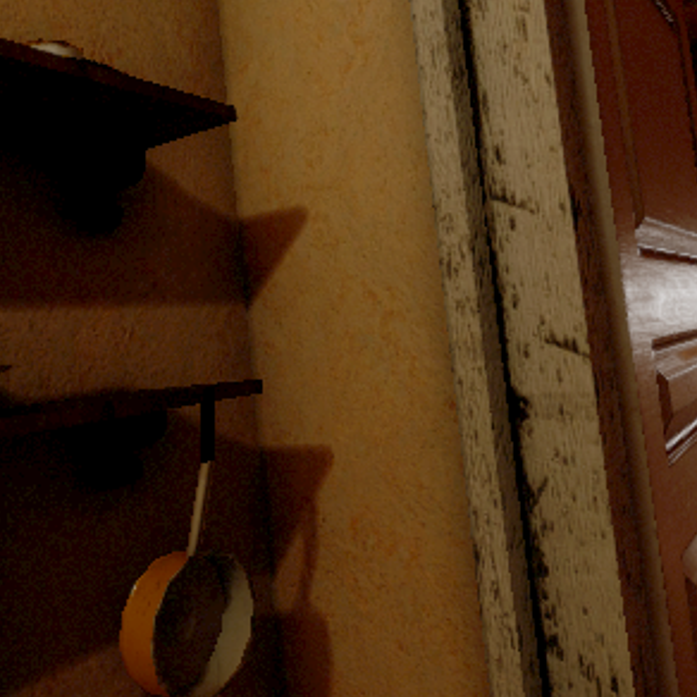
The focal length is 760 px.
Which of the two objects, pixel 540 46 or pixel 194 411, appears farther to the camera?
pixel 194 411

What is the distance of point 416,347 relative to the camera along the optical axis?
4.21 feet

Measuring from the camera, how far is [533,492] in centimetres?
118

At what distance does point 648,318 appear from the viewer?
130cm

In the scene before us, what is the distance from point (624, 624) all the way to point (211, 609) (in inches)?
23.0

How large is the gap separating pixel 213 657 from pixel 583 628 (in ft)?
1.74

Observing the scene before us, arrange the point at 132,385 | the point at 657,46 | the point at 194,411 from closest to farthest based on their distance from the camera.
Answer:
1. the point at 132,385
2. the point at 194,411
3. the point at 657,46

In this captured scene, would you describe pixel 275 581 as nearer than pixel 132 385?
No

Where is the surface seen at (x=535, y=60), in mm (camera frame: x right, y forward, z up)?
(291, 1124, 446)

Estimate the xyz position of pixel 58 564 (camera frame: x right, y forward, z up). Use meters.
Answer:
(-0.40, 1.14, -0.30)

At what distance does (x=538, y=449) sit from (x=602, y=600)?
0.23 meters

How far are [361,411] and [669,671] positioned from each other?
627 mm

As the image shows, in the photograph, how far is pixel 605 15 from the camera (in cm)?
129

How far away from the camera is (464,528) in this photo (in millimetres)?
1257

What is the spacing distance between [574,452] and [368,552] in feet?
1.39

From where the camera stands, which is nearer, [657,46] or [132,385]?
[132,385]

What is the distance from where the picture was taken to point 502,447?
1179 millimetres

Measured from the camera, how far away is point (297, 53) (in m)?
1.39

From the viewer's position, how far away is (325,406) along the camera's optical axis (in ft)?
4.59

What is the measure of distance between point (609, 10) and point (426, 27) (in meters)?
0.42

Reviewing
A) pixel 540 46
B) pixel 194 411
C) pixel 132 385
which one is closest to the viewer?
pixel 540 46

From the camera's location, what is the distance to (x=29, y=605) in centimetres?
111

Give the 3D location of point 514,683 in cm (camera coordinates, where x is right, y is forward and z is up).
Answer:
(25, 118, -49)
